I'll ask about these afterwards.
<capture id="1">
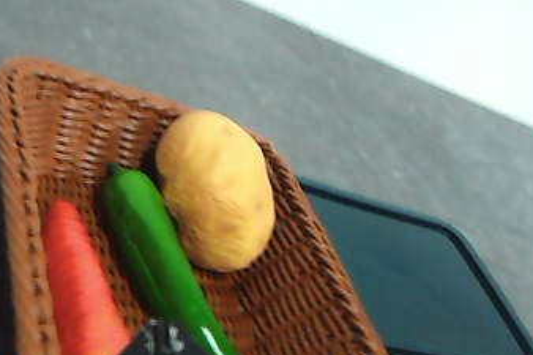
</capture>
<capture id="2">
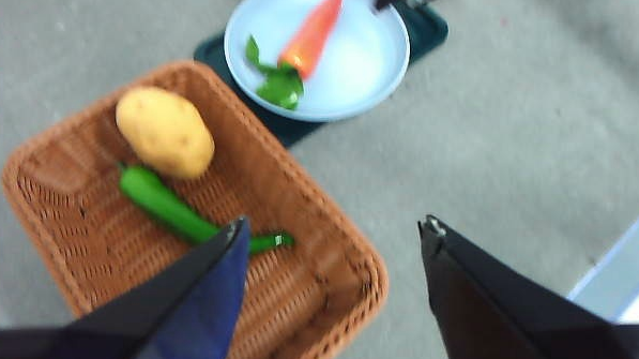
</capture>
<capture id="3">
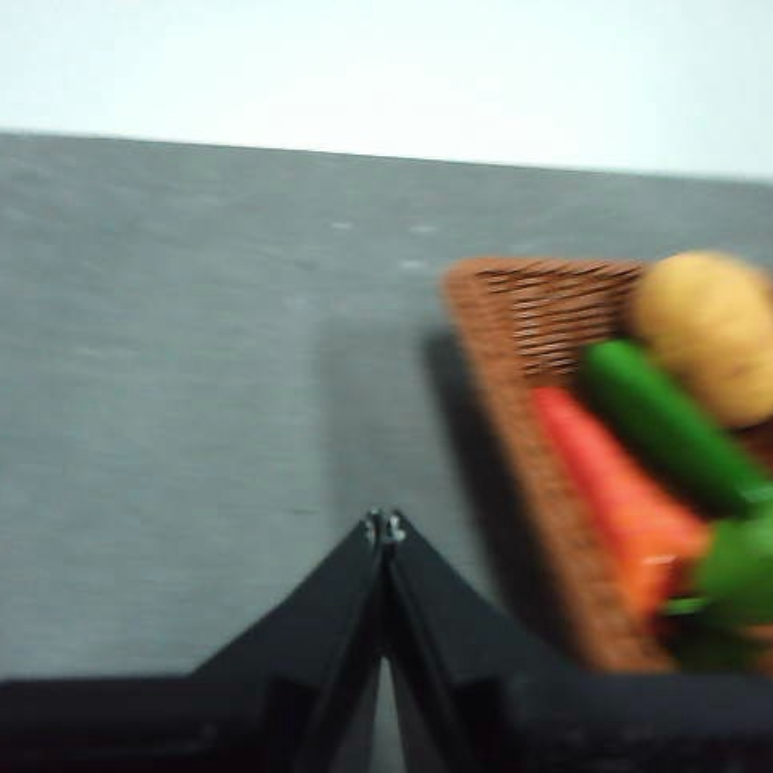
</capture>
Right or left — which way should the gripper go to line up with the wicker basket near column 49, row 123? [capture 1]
left
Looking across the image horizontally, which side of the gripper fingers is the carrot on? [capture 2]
left
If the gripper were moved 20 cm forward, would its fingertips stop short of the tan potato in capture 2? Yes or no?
yes
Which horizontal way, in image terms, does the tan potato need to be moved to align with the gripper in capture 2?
right
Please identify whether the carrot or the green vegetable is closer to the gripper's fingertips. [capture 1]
the carrot
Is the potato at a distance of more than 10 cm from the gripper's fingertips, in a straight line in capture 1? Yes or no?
yes
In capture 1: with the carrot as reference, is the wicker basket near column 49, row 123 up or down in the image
up
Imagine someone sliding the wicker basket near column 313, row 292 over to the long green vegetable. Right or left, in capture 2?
left
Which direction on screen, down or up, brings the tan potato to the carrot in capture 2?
up
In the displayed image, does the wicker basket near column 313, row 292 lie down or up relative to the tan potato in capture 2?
down
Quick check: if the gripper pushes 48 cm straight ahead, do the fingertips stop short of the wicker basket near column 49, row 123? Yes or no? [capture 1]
no
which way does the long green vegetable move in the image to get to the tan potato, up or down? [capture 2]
up
